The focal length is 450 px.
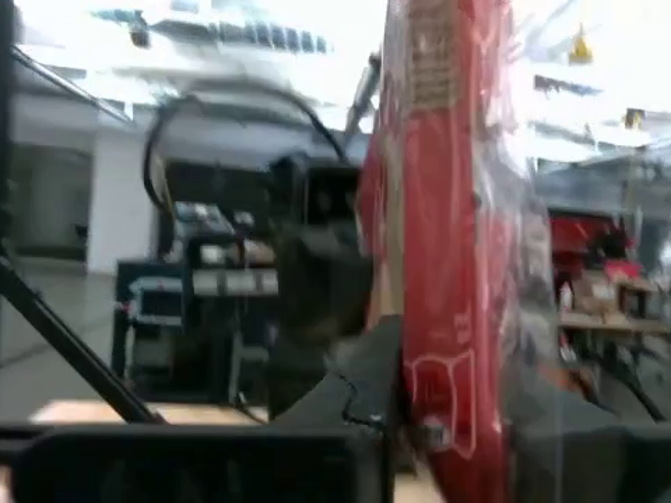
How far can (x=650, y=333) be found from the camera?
305.2 cm

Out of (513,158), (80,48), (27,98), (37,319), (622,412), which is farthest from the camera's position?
(27,98)

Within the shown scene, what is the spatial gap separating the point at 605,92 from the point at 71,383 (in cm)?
476.8

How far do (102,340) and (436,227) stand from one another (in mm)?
3749

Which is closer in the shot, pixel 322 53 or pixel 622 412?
pixel 622 412

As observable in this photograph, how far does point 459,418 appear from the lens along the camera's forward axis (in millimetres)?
68

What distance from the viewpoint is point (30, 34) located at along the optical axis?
4.307 m

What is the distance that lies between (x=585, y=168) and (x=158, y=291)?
13.418 ft

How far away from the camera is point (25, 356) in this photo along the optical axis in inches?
123.82

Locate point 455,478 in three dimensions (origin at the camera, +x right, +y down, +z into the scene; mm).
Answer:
(19, 35, 68)

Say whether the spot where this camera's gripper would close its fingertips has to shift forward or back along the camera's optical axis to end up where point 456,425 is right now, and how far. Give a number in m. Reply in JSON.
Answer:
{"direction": "back", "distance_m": 0.039}

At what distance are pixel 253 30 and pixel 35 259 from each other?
3.283 m

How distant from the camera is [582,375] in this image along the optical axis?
2.915 meters

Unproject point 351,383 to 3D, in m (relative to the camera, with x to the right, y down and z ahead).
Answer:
(0.003, 0.020, 0.069)

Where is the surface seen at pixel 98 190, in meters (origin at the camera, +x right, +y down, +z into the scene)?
(-2.407, -0.621, 4.792)

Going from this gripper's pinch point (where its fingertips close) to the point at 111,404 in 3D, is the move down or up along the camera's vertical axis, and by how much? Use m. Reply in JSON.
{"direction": "down", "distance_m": 0.159}

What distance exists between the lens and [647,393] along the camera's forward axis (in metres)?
3.258

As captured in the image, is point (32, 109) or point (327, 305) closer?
point (327, 305)

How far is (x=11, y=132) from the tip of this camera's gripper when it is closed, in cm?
59.1

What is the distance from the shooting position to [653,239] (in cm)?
403.0

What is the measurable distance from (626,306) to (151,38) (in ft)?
15.406

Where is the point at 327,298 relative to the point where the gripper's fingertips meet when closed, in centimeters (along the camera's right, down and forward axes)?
(-2.2, 0.5, 12.8)

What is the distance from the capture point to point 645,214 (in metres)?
4.227

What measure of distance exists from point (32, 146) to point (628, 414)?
5.841 m

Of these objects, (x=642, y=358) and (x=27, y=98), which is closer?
(x=642, y=358)

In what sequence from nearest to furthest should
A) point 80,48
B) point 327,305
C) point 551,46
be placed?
point 327,305 < point 551,46 < point 80,48

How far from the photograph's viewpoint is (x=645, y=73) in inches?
143.89
